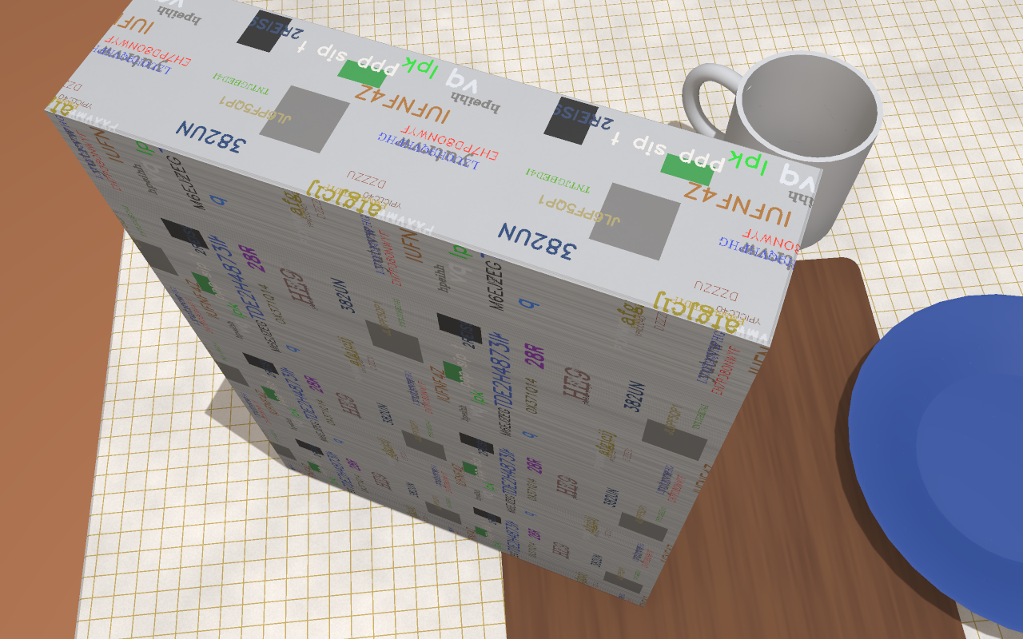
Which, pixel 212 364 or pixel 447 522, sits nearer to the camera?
pixel 447 522

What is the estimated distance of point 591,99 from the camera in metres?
0.61

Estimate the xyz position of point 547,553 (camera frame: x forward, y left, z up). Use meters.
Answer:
(0.440, -0.017, -0.109)

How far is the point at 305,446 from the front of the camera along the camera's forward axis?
1.458ft

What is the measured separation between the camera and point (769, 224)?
0.23 metres

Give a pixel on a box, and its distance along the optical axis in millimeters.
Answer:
(446, 273), 242 millimeters

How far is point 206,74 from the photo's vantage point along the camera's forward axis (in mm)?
254

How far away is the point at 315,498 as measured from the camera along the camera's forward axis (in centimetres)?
49.0

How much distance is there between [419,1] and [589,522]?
0.42 m

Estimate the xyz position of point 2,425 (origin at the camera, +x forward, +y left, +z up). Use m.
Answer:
(1.356, 0.728, -0.151)

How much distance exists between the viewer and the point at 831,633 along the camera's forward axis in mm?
451

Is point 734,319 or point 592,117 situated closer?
point 734,319

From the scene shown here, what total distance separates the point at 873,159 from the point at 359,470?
0.37m

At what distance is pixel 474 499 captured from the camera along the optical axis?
1.348 ft

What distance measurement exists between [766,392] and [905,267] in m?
0.12

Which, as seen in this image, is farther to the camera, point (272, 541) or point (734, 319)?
point (272, 541)

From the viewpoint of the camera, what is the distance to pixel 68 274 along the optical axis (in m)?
1.48

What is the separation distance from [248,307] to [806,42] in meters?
0.46
